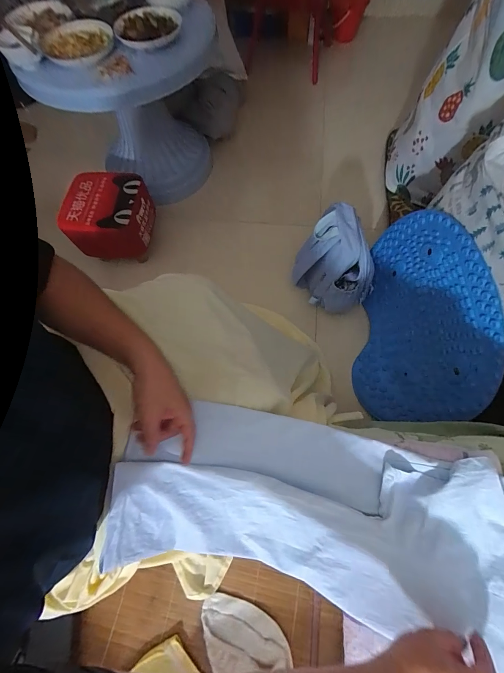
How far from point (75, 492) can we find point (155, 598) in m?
0.306

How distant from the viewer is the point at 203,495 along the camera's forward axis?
44.0 centimetres

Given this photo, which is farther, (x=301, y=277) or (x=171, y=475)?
(x=301, y=277)

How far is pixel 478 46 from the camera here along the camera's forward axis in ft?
2.632

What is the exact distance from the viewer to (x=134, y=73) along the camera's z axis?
33.52 inches

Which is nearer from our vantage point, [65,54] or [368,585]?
[368,585]

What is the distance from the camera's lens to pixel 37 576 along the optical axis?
0.234 metres

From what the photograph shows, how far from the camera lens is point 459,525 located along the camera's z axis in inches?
15.68

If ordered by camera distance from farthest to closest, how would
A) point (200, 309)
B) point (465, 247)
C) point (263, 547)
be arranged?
1. point (465, 247)
2. point (200, 309)
3. point (263, 547)

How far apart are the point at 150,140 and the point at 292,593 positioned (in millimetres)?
1474

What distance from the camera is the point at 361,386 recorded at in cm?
99.4

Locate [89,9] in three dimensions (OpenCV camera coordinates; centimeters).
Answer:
(-48.7, -97.4, 88.3)

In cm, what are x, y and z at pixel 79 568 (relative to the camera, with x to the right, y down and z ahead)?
(-25.1, 33.8, 43.2)

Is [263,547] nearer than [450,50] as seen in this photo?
Yes

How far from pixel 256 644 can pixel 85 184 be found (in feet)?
4.344

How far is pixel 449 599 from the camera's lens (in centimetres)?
39.2

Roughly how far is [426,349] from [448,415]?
0.183 metres

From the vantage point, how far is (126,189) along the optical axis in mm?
1049

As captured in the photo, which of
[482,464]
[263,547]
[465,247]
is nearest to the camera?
[482,464]

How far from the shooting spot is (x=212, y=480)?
44.2 centimetres

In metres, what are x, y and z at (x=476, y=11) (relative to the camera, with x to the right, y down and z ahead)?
(0.615, -0.889, 0.809)

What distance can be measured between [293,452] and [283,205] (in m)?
1.633

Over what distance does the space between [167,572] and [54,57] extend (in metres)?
1.292
